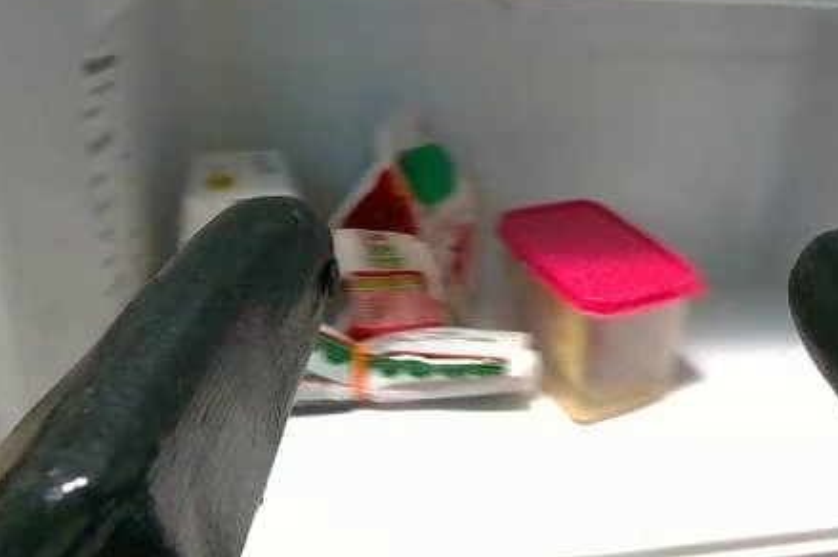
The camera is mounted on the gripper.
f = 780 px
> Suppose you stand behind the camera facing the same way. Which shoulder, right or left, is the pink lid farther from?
left
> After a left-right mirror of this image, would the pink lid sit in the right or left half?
left
